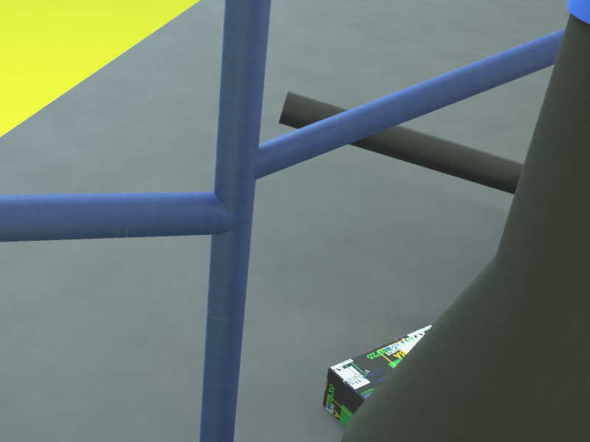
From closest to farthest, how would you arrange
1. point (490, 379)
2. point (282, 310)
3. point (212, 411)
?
point (490, 379)
point (212, 411)
point (282, 310)

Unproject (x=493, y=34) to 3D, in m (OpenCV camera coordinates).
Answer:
(0.283, -0.265, 1.174)

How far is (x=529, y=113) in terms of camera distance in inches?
35.68

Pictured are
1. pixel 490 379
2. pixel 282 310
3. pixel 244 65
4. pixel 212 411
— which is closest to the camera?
pixel 490 379

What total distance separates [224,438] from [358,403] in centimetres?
17.6

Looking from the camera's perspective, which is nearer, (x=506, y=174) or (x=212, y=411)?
(x=212, y=411)

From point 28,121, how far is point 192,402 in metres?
0.40

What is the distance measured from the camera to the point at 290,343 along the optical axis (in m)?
0.51

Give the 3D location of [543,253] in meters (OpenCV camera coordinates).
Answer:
(0.040, 0.005, 0.133)

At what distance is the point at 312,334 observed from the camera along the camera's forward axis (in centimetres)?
51.7

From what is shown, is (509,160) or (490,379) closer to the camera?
(490,379)

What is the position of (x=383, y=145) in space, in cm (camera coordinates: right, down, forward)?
(5.8, -4.9, 53.4)

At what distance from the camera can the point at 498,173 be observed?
1.765ft

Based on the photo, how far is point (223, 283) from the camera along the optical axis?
0.779 ft

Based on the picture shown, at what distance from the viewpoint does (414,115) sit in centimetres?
23.3

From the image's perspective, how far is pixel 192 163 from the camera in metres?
0.71

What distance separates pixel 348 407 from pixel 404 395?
0.955ft

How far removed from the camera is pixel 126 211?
0.705 feet

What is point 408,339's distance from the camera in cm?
47.6

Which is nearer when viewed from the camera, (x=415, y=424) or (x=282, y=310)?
(x=415, y=424)

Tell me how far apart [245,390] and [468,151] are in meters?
0.21

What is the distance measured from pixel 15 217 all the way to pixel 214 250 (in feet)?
0.18

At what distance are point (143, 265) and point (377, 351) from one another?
0.616ft
